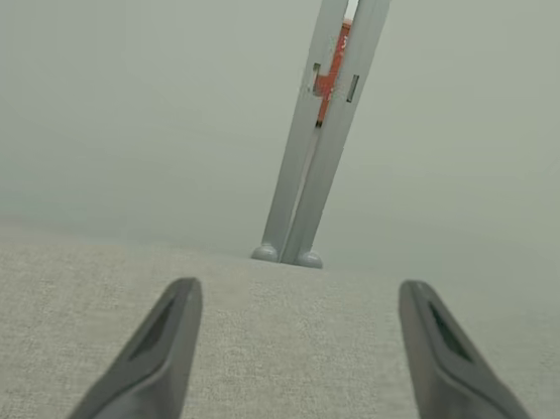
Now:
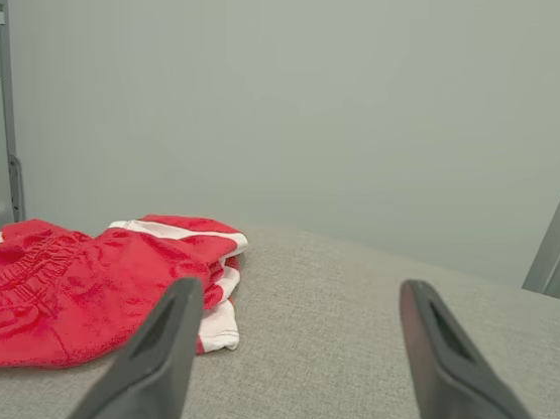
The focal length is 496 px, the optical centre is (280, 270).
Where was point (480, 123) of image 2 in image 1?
[186, 54]
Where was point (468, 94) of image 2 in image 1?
[165, 16]
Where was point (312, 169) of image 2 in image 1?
out of view
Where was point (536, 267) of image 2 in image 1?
[274, 219]
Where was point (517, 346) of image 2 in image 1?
hidden
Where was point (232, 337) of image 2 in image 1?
out of view
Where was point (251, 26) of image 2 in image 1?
out of view
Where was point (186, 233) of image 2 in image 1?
out of view
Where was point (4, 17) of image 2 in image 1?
out of view
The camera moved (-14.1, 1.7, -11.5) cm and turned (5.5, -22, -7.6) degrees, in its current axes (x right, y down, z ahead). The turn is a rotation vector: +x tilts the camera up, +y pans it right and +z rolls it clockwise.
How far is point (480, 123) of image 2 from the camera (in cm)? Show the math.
Match in image 1: (186, 54)
Lens distortion: small
With the camera's turn undone = (186, 54) rotated by (-5.5, 22, 7.6) degrees = (404, 109)
Disparity in x = 404 - 480 = -76 px
Pixels from centre = 404 - 280 = 124 px
Depth = (focal length * move right - pixels from centre * move ahead) / disparity = (496 * (-14.1) - 124 * (-11.5)) / (-76) = (-6993.6 - (-1426)) / (-76) = -5567.6 / (-76) = 73.3 cm
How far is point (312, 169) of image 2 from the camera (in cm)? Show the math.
Match in image 1: out of view, so can't triangulate
Estimated depth: about 81.5 cm
